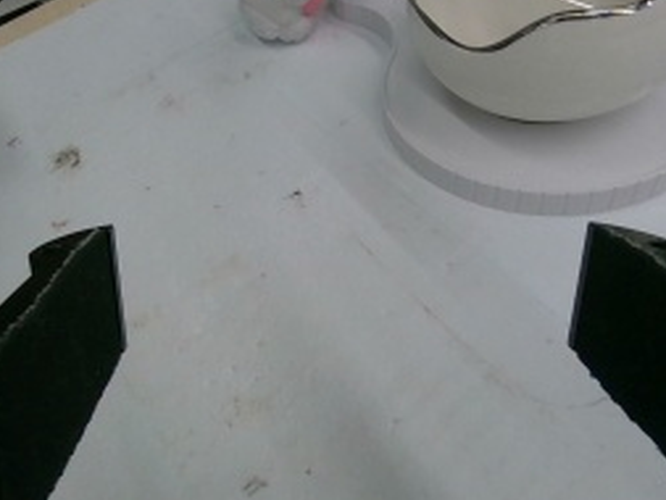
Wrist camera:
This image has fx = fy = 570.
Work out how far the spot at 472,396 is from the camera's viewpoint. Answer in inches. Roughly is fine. ~9in
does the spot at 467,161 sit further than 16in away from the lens nope
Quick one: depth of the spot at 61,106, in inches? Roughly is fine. ~15in
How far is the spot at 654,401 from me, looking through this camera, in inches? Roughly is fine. ~3in
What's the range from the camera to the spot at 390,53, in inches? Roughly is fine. ~13in
